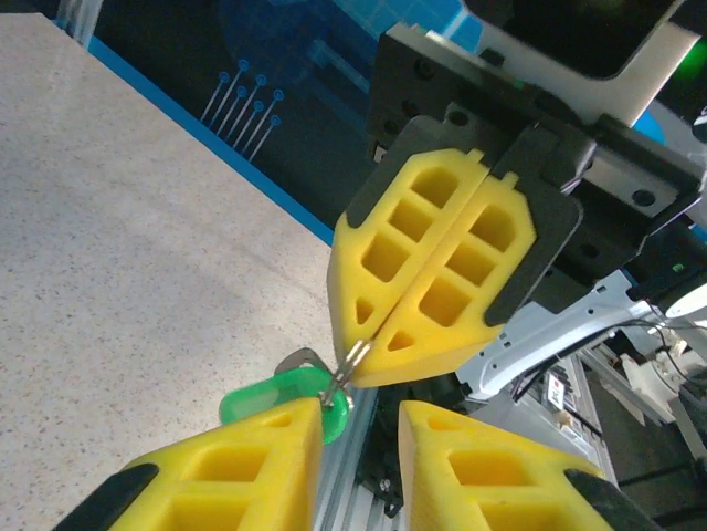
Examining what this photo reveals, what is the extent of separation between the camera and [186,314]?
491mm

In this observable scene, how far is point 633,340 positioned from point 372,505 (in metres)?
1.08

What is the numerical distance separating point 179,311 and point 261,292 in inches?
4.83

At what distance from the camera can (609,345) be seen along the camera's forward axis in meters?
1.30

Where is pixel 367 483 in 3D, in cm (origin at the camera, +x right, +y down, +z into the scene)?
(1.6, 25.1, 49.0)

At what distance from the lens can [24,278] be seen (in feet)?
1.33

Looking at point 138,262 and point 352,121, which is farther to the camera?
point 352,121

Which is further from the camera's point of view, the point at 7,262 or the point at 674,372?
the point at 674,372

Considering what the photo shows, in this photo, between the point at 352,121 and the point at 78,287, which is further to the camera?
the point at 352,121

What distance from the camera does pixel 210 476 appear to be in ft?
0.23

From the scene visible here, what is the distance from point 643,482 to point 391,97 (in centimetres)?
255.9

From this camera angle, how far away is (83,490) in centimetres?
33.2

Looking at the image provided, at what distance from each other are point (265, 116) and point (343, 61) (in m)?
0.17

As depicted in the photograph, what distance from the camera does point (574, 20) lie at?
87 mm

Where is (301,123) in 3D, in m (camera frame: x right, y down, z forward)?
(-0.089, -0.241, 0.732)

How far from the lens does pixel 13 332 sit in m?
0.37

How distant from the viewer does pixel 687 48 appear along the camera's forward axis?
0.299ft
